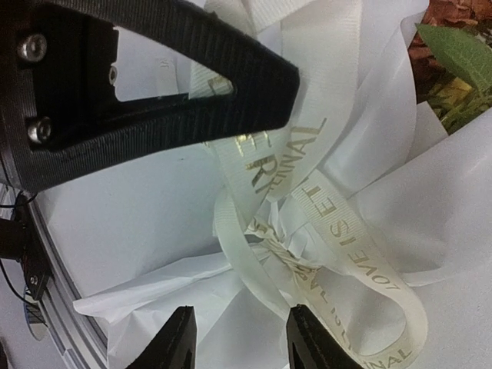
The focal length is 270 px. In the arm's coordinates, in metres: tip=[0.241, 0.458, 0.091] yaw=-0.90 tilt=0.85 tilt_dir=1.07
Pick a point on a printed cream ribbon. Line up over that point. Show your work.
Printed cream ribbon: at (321, 50)
Spot straight below the gripper: (264, 308)
Error right in the picture ≈ 0.042 m
Error up in the picture ≈ 0.072 m
Picture right, in the arm's axes = (cos(yaw), sin(yaw)) = (cos(-0.90), sin(-0.90)) = (0.622, -0.783)
Picture up, in the arm's axes = (-sin(yaw), cos(yaw)) = (0.783, 0.622)
Move = error right * picture right + error up * picture up = 0.042 * (0.622, -0.783) + 0.072 * (0.783, 0.622) = (0.082, 0.012) m
Goal = tip + move = (0.241, 0.458) + (0.082, 0.012) = (0.323, 0.470) m
Length of the move = sqrt(0.082^2 + 0.012^2) = 0.083 m
Already lined up (within 0.02 m)? 0.083 >= 0.02, so no
